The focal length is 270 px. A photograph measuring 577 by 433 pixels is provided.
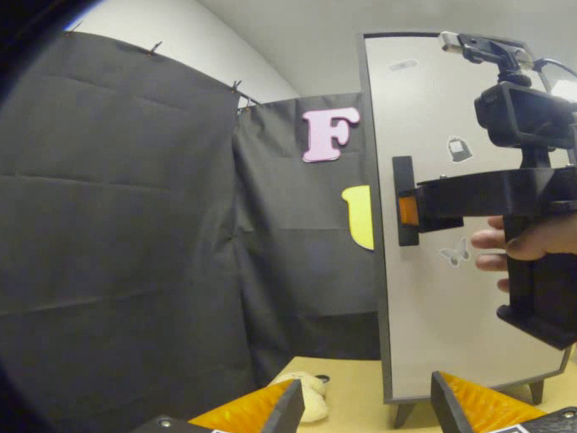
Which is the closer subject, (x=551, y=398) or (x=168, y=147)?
(x=551, y=398)

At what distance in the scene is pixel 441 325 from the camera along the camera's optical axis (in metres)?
0.342

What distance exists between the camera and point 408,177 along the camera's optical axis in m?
0.357

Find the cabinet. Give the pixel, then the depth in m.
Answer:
(443,269), 0.351 m

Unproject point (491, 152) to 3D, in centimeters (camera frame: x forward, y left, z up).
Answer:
(33.5, -31.7, 12.9)

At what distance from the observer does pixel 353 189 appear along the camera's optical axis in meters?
1.065

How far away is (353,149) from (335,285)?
66.6 centimetres

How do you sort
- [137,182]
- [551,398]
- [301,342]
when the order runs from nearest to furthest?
[551,398]
[137,182]
[301,342]

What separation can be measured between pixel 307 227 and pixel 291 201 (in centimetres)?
14.6

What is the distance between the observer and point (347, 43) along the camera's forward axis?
6.411 ft

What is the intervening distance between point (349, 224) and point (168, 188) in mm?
732

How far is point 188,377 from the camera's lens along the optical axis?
79.1 centimetres

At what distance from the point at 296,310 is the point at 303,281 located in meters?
0.140

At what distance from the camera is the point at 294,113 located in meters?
1.285

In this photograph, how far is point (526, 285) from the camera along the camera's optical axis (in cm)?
12.7

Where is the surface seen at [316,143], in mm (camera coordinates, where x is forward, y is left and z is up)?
(1199, -114, 381)

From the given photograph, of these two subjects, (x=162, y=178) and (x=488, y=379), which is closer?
(x=488, y=379)

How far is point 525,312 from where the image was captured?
0.125 metres
